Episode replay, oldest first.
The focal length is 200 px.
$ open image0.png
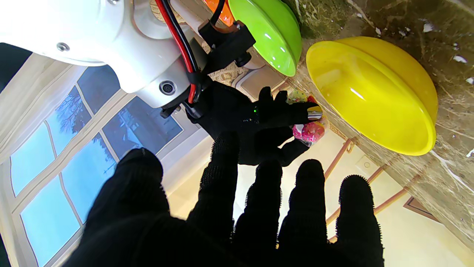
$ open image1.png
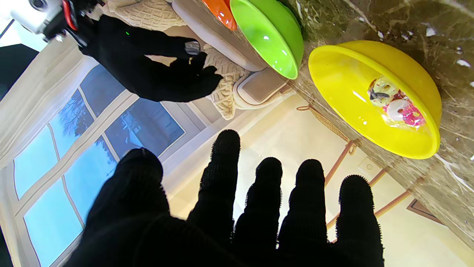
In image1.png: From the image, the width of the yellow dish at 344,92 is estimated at 12.1 centimeters.
